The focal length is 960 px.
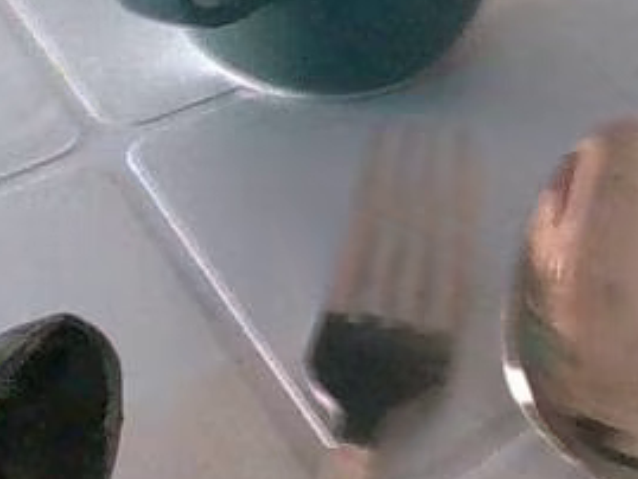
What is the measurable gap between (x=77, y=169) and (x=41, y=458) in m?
0.11

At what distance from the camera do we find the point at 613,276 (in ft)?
0.49

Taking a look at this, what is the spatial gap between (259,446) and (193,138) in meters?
0.08

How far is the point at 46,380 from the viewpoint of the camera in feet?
0.27

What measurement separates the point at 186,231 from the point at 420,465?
62mm

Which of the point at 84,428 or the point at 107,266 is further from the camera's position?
the point at 107,266

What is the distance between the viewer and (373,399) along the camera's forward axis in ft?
0.45

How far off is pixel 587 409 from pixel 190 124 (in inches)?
3.90

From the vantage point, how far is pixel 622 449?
0.13 metres

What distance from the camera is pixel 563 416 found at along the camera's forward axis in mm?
131

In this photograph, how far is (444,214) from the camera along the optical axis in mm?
168

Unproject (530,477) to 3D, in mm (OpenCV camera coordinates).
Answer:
(28, 32, 125)

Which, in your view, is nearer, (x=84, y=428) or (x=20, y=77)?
(x=84, y=428)

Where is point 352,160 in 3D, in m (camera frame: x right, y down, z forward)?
(0.006, -0.015, 0.183)

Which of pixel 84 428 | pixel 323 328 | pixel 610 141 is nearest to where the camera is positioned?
pixel 84 428

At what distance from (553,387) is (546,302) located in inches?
0.66

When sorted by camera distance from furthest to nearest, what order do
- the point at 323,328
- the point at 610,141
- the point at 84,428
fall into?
the point at 610,141
the point at 323,328
the point at 84,428

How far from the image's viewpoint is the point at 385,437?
5.15 inches

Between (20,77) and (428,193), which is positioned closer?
(428,193)

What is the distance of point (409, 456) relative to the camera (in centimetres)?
12.8

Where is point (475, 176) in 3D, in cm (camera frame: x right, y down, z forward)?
(2.9, -1.1, 17.6)

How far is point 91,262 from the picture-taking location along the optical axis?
16.1 centimetres

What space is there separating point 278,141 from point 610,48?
8.1 cm
